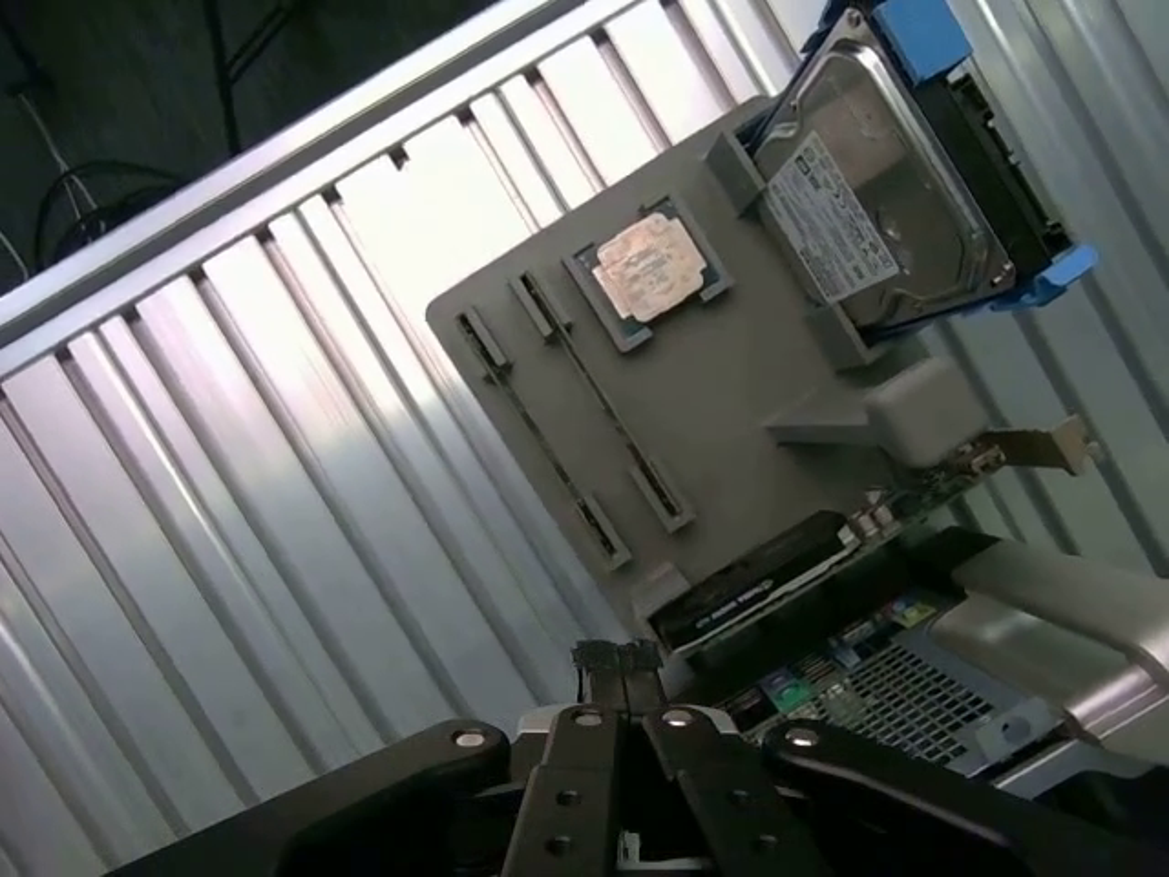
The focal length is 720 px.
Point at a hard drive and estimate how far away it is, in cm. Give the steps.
Pixel: (883, 229)
Edges: (792, 81), (931, 315)
Size in the image = √((931 − 792)² + (315 − 81)²) = 272 px
Real size ≈ 10.3 cm
Depth = focal length × real size / size in the image = 720 × 10.3 / 272 = 27.3 cm
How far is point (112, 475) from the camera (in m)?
0.369
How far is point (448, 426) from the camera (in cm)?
36.9
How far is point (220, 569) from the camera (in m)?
0.371
